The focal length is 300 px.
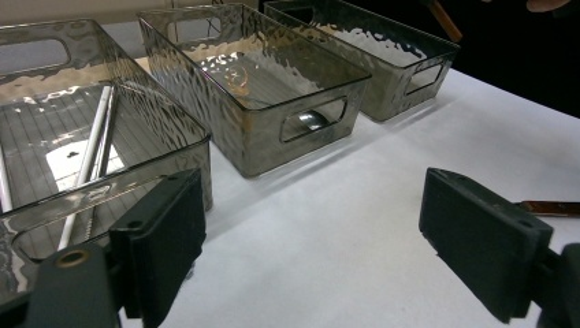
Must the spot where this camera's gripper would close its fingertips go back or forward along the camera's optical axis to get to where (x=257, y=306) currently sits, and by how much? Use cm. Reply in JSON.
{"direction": "forward", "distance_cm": 8.3}

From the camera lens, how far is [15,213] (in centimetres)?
14.5

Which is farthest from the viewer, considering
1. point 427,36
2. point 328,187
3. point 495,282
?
point 427,36

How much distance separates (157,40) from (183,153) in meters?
0.213

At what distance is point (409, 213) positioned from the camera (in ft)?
0.895

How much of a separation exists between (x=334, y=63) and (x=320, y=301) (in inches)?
9.88

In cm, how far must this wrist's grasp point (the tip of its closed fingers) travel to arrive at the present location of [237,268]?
13.1

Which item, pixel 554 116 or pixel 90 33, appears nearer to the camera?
pixel 90 33

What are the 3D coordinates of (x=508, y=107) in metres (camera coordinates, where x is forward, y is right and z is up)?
(0.464, 0.344, 0.090)

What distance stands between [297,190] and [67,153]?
0.219 meters

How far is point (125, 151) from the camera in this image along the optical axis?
287 mm

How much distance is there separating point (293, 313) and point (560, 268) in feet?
0.548

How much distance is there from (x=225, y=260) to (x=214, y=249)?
13 millimetres

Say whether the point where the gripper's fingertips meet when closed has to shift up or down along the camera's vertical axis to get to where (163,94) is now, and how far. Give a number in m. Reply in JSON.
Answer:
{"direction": "up", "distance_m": 0.064}

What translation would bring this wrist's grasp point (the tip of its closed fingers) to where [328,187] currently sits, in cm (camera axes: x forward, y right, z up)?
(17.2, 2.8, -1.5)

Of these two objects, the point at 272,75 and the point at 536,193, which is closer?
the point at 536,193

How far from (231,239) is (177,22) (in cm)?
32.3

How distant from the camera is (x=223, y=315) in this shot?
7.48 inches

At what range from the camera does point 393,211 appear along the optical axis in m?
0.272

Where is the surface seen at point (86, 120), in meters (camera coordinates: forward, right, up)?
(0.315, -0.217, 0.046)

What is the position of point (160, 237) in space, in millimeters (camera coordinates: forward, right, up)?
(68, -30, -17)

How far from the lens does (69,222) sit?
0.217m

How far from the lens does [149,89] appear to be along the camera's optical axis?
265 mm

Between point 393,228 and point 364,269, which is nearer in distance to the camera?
point 364,269

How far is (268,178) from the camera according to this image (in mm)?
286

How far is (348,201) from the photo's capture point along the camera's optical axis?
0.904 ft

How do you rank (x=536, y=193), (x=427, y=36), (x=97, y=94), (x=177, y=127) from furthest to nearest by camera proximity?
(x=427, y=36), (x=97, y=94), (x=536, y=193), (x=177, y=127)
